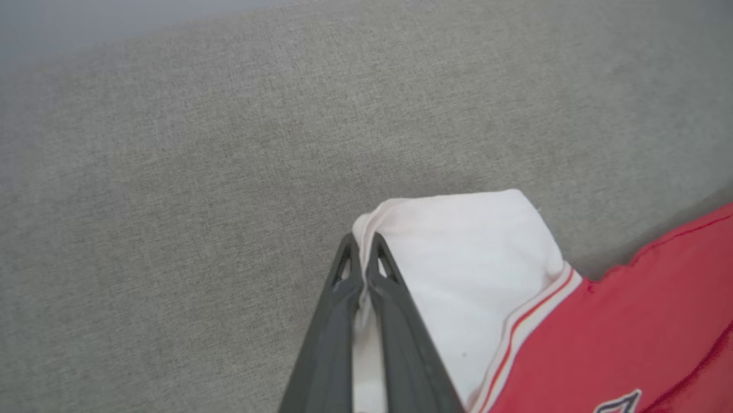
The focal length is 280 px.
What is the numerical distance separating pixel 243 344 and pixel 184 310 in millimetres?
38

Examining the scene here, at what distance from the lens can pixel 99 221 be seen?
0.155 meters

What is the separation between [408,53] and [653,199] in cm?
19.4

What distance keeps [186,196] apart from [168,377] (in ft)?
0.330

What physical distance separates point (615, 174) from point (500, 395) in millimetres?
159

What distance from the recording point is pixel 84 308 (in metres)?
0.148

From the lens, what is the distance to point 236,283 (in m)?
0.157

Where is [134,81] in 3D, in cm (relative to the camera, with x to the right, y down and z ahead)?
(-14.1, -7.0, 16.6)

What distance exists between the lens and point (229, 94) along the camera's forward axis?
169 mm

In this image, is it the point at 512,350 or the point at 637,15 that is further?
the point at 637,15

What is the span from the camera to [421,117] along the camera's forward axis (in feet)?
0.581

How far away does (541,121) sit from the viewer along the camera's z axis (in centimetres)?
18.4

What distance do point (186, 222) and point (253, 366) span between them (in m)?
0.089

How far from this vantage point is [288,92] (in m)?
0.173

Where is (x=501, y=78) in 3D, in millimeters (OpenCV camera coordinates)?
(91, -79, 187)

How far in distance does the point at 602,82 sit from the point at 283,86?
0.221m

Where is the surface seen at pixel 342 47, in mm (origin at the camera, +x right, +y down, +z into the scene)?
(-15, -96, 180)

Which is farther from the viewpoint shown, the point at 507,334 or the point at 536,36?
the point at 536,36

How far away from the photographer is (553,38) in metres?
0.198

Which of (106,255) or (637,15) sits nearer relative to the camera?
(106,255)

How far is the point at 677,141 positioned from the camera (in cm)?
19.4
